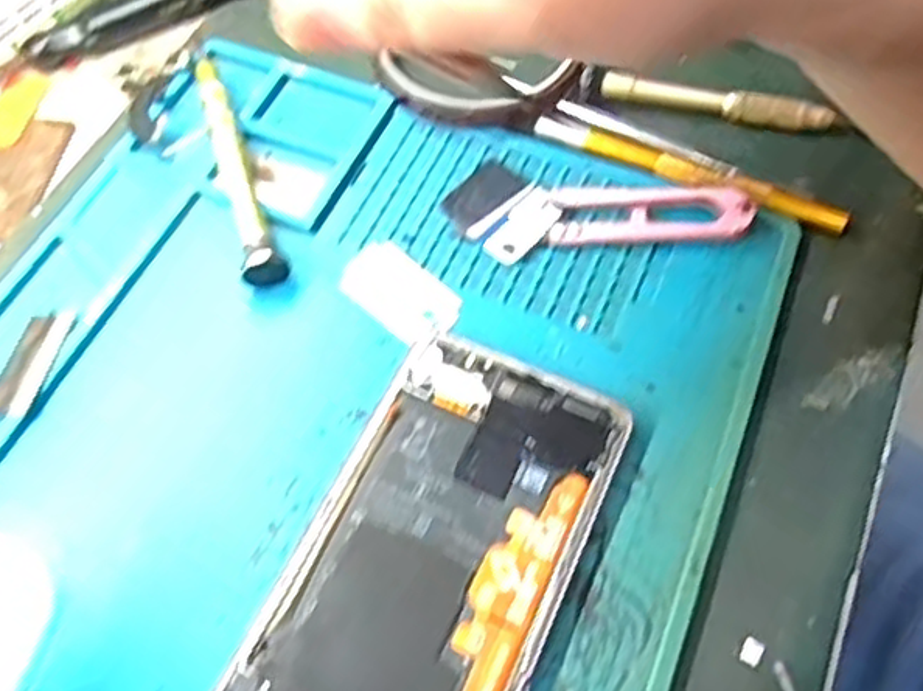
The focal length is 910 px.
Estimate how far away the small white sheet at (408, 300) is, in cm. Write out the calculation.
Edges: (353, 256), (448, 332)
Actual span across the line of sight ≈ 4.1 cm
Span in pixels = √((448 - 353)² + (332 - 256)²) = 122 px
Distance = focal length · actual span / span in pixels = 910 · 4.1 / 122 = 30.6 cm
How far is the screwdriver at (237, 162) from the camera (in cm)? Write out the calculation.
Edges: (195, 63), (274, 287)
Actual span across the line of sight ≈ 8.7 cm
Span in pixels = √((274 - 195)² + (287 - 63)²) = 238 px
Distance = focal length · actual span / span in pixels = 910 · 8.7 / 238 = 33.3 cm
